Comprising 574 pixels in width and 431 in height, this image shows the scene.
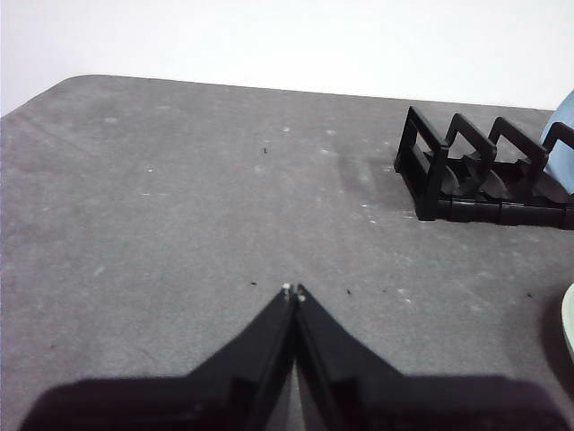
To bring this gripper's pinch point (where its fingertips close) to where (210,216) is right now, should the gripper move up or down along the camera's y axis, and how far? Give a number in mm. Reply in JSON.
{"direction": "up", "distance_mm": 26}

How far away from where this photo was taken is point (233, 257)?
13.10 inches

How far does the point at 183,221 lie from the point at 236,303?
11.3 centimetres

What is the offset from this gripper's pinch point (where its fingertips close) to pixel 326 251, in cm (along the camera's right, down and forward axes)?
(2.8, 0.4, 21.7)

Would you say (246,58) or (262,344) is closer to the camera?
(262,344)

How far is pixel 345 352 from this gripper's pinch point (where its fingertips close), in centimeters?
4.7

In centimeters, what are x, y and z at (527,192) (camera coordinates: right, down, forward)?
(25.5, -2.6, 44.7)

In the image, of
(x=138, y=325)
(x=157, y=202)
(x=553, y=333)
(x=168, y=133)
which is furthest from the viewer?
(x=168, y=133)

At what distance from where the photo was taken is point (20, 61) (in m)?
0.688

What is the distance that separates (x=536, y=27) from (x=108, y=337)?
78.5cm

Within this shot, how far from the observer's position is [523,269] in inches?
13.99

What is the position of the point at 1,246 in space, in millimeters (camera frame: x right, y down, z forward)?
(-229, 24, 320)

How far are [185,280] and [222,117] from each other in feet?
1.139

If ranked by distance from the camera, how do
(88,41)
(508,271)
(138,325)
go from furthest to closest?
(88,41) → (508,271) → (138,325)

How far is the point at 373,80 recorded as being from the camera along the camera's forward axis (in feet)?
2.407

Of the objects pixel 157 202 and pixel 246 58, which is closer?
pixel 157 202

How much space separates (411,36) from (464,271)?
0.498 meters

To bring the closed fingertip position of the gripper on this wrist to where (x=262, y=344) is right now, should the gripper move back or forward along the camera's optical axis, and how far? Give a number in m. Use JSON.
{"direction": "back", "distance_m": 0.042}

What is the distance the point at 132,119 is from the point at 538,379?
53.0 cm

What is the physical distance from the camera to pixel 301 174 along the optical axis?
18.39 inches

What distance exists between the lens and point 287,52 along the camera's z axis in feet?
2.312

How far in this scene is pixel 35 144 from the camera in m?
0.468

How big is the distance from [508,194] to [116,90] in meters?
0.586

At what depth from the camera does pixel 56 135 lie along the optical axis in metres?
0.494

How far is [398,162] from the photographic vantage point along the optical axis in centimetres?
49.6

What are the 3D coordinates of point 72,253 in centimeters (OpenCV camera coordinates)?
(-17.3, 2.9, 32.0)
